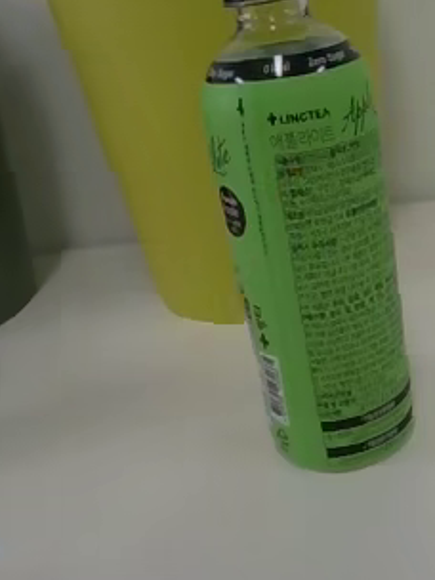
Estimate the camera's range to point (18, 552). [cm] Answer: 31.0 centimetres
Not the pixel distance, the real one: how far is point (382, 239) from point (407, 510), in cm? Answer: 10.4 centimetres
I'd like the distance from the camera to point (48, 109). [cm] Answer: 59.7 centimetres
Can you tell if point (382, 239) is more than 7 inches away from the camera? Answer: Yes
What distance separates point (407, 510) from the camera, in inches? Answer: 11.0 inches
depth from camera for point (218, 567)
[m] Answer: 0.276 metres
